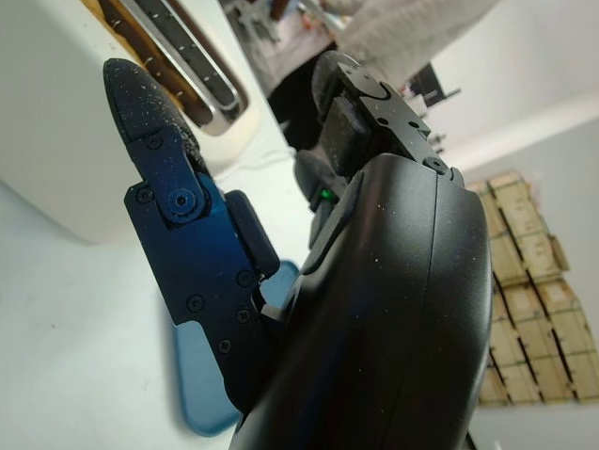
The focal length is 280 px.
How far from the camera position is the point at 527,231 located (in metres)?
2.32

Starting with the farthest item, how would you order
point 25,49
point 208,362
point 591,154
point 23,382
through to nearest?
1. point 591,154
2. point 208,362
3. point 23,382
4. point 25,49

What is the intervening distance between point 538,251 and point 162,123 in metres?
2.98

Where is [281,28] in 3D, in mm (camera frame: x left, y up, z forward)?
(171, 1871, 2670)

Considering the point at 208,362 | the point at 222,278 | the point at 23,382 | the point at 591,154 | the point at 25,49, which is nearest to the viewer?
the point at 222,278

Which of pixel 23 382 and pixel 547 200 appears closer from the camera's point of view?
pixel 23 382

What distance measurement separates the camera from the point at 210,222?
0.226ft

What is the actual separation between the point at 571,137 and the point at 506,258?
1047 millimetres

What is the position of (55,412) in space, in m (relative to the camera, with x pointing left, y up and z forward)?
(0.160, -0.123, 0.177)

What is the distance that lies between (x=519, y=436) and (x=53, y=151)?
4.09 meters

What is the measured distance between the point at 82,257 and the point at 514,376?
3557 millimetres

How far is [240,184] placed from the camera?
0.47 m

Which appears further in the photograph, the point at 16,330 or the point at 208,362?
the point at 208,362

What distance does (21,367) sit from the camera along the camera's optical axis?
6.76 inches

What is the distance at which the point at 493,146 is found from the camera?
2659 mm

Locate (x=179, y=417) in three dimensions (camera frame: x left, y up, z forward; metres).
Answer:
(0.104, -0.166, 0.243)

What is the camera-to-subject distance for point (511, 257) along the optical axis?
2423 millimetres

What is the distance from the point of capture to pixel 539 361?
2517 mm

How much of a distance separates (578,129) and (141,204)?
3.09m

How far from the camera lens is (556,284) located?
2309 mm

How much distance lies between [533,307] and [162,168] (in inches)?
126.07

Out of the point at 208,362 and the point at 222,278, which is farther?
the point at 208,362

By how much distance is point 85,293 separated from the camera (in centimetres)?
21.9
